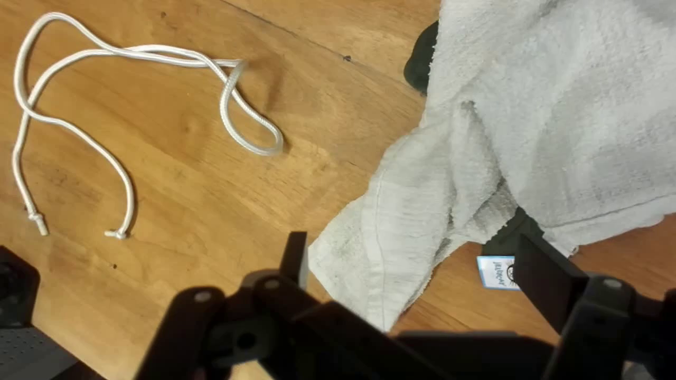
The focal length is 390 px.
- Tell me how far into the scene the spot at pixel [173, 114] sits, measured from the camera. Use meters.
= 0.370
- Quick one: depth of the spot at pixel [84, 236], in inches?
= 17.2
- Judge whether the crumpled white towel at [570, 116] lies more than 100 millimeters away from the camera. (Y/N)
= Y
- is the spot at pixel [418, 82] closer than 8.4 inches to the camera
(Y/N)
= N
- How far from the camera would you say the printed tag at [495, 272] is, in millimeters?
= 295
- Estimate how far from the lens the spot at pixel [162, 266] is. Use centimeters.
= 40.9
